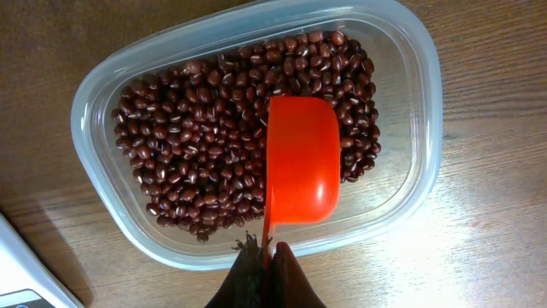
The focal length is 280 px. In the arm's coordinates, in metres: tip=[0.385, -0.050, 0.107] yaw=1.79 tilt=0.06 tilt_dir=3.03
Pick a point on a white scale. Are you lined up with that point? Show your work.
White scale: pixel (31, 289)
Going straight down, the gripper lands at: (270, 224)
Error right in the image ≈ -0.200 m
Error up in the image ≈ -0.122 m
Image right, in the arm's axes = (cos(yaw), sin(yaw)) = (cos(1.79), sin(1.79)) = (-0.217, 0.976)
Image up, in the arm's axes = (-sin(yaw), cos(yaw)) = (-0.976, -0.217)
Move = error right × image right + error up × image up = -0.200 × (-0.217, 0.976) + (-0.122) × (-0.976, -0.217) = (0.162, -0.169) m
New position = tip + move = (0.385, -0.050) + (0.162, -0.169) = (0.547, -0.219) m
Distance to move = √(0.162² + (-0.169)²) = 0.234 m
Lined up (within 0.02 m)? 0.234 ≥ 0.02, so no
